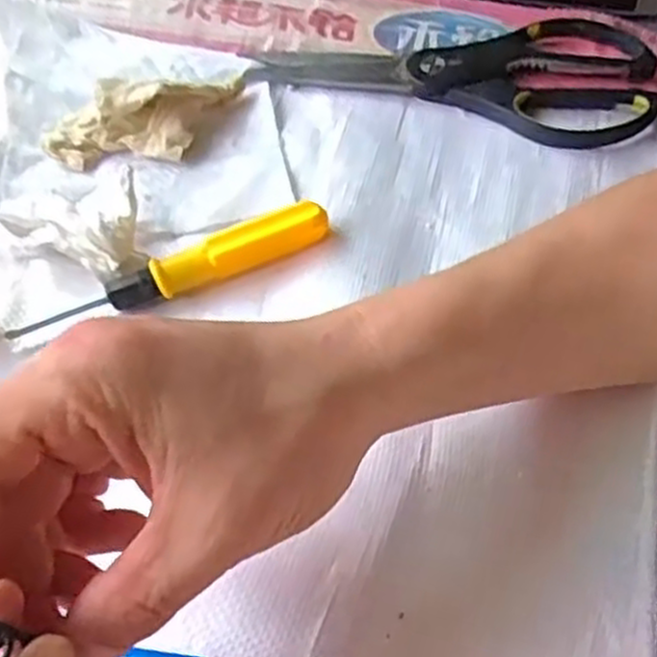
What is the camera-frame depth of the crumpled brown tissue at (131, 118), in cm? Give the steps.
Opposite edges: (42, 145), (244, 83)
Actual size parallel to the image plane: about 10.4 cm
Apparent size = sqrt((244 - 42)^2 + (145 - 83)^2) = 211 px
Focal length: about 770 px
Distance from the camera = focal length * actual size / apparent size = 770 * 10.4 / 211 = 38.0 cm
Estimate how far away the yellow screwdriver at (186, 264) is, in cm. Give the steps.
Opposite edges: (7, 338), (326, 216)
Actual size parallel to the image plane: about 15.2 cm
Apparent size = sqrt((326 - 7)^2 + (338 - 216)^2) = 342 px
Distance from the camera = focal length * actual size / apparent size = 770 * 15.2 / 342 = 34.2 cm
